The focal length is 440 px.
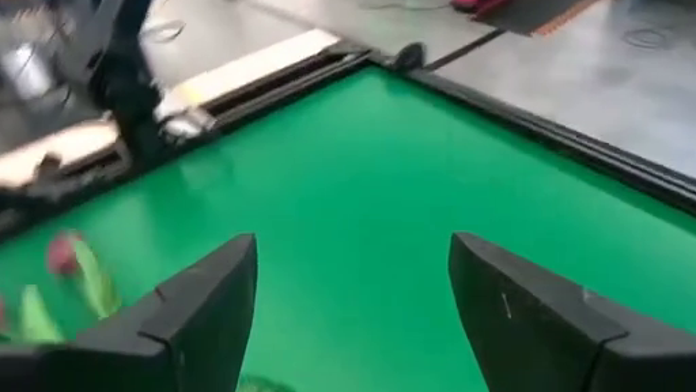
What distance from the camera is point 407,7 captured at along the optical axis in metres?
3.096

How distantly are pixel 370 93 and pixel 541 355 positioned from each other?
1.991 feet

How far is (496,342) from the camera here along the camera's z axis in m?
0.089

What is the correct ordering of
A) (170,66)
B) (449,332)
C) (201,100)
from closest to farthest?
(449,332) < (201,100) < (170,66)

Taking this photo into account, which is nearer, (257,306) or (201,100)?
(257,306)

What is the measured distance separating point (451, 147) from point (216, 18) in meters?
3.151

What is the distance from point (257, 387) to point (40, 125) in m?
2.274

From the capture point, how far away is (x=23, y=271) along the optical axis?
440 mm

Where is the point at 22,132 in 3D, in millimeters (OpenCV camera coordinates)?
(-1579, -305, 1999)

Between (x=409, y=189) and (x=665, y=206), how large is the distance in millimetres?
247

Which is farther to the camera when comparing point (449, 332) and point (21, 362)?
point (449, 332)

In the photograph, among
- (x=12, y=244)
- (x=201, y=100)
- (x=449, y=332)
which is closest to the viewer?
(x=449, y=332)

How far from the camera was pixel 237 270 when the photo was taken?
0.080m

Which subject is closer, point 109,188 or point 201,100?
point 109,188

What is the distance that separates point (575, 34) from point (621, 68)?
41.8cm

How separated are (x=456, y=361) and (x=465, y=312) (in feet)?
0.907

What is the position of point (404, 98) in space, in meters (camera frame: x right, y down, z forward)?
(0.080, -0.141, 0.639)

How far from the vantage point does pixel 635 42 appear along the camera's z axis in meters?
2.466

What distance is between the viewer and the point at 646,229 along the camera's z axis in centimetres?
43.8

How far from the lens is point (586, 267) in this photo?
40.9cm

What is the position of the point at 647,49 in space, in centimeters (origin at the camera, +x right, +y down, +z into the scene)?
(157.4, -77.3, 240.7)

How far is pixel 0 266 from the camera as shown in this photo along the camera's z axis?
446 mm

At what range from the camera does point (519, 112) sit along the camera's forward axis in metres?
0.572
